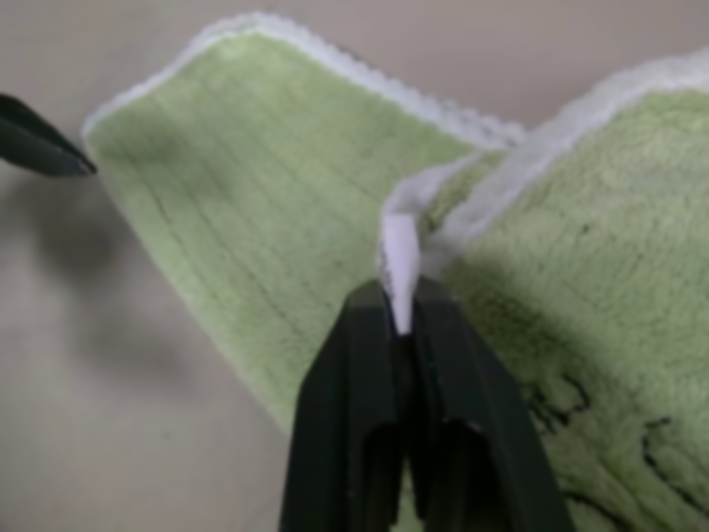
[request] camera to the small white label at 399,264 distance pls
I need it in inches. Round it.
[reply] about 3 in
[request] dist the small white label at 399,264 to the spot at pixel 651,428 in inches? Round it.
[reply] about 2 in
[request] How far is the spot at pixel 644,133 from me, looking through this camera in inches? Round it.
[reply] about 4 in
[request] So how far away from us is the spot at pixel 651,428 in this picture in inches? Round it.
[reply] about 3 in
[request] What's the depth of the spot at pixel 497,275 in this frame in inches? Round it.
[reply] about 4 in
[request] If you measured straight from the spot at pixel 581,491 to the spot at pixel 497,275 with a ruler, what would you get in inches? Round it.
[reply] about 2 in
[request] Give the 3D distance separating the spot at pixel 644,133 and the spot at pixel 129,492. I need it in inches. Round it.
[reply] about 7 in
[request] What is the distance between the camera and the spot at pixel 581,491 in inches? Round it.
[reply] about 3 in
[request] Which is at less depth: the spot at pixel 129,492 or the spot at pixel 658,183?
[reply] the spot at pixel 658,183
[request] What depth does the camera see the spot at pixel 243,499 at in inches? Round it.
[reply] about 5 in
